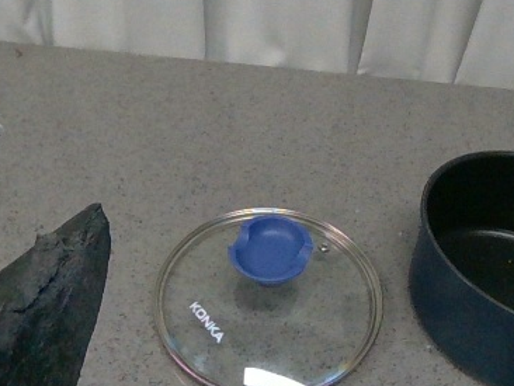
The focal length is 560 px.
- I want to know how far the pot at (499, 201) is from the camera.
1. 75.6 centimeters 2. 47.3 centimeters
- 2
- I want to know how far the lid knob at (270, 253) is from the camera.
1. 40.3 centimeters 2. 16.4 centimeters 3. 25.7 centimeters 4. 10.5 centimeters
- 1
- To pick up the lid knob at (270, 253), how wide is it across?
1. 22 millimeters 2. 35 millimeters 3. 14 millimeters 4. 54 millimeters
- 4
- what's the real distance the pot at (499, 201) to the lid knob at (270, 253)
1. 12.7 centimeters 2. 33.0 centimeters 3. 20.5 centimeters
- 3
